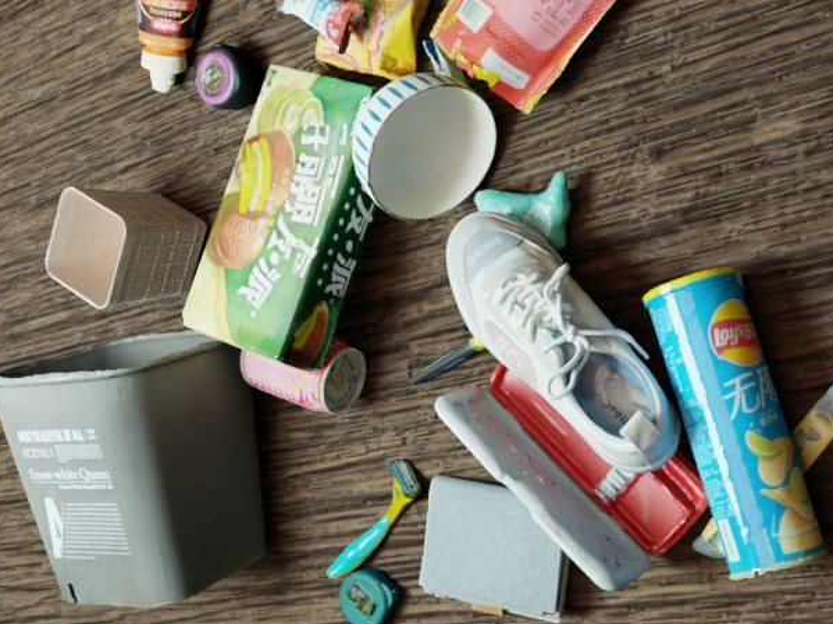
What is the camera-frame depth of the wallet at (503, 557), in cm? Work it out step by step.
Edges: (424, 538), (569, 565)
True span across the view ≈ 12.2 cm
Span in pixels = √((569 - 424)² + (565 - 538)²) = 147 px
Focal length ≈ 1280 px
Distance from the camera = focal length × true span / span in pixels = 1280 × 12.2 / 147 = 106.2 cm
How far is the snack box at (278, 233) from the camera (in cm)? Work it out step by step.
Edges: (338, 78), (249, 351)
True span across the view ≈ 24.1 cm
Span in pixels = √((338 - 249)² + (351 - 78)²) = 287 px
Distance from the camera = focal length × true span / span in pixels = 1280 × 24.1 / 287 = 107.5 cm
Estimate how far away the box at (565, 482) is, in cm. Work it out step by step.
Edges: (497, 368), (674, 544)
True span across the view ≈ 18.9 cm
Span in pixels = √((674 - 497)² + (544 - 368)²) = 250 px
Distance from the camera = focal length × true span / span in pixels = 1280 × 18.9 / 250 = 96.8 cm
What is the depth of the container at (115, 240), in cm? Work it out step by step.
Edges: (47, 247), (202, 247)
True span across the view ≈ 14.5 cm
Span in pixels = 202 - 47 = 155 px
Distance from the camera = focal length × true span / span in pixels = 1280 × 14.5 / 155 = 119.7 cm
